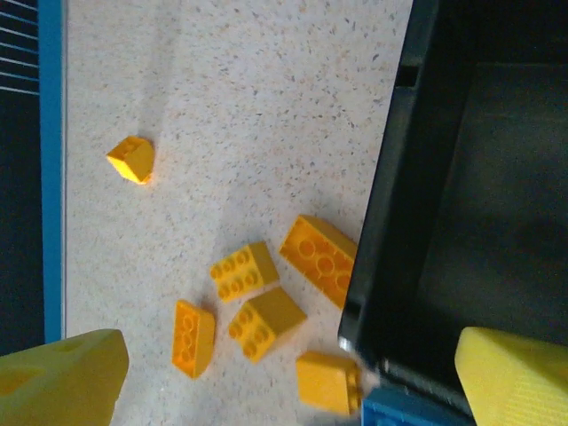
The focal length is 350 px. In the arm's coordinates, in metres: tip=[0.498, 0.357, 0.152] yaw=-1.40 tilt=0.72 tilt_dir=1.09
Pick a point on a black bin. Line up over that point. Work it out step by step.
Black bin: at (400, 177)
Going straight down, the gripper lands at: (367, 298)
Gap right in the picture ≈ 0.013 m
Gap up in the picture ≈ 0.046 m
Picture right, in the arm's axes = (cos(yaw), sin(yaw)) = (cos(-1.40), sin(-1.40)) = (0.170, -0.985)
Picture up, in the arm's axes = (-sin(yaw), cos(yaw)) = (0.985, 0.170)
Move = gap right × picture right + gap up × picture up = 0.013 × (0.170, -0.985) + 0.046 × (0.985, 0.170) = (0.048, -0.005) m
New position = tip + move = (0.498, 0.357) + (0.048, -0.005) = (0.546, 0.352) m
Length of the move = √(0.048² + (-0.005)²) = 0.048 m
Lined up already (within 0.02 m)? 0.048 ≥ 0.02, so no
